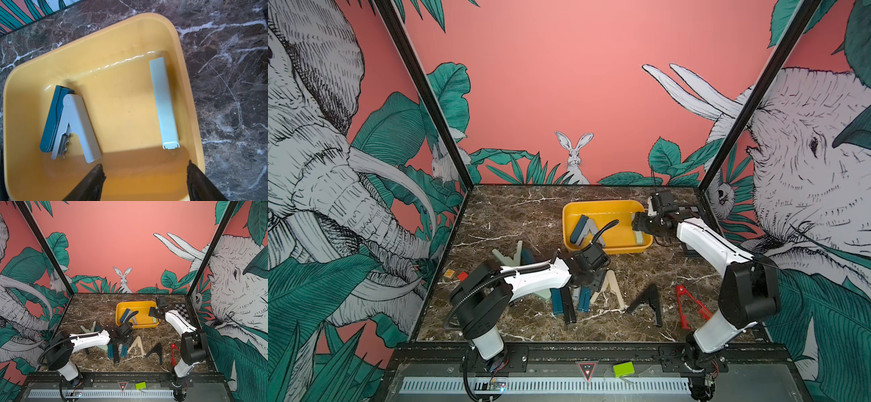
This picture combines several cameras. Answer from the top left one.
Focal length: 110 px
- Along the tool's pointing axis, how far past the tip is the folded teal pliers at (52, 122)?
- Approx. 14.1 cm.
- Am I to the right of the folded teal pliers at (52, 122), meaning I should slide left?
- Yep
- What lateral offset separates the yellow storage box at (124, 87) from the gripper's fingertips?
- 4.4 cm left or so.
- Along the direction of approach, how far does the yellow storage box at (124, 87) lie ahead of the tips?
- About 16.5 cm, forward only.
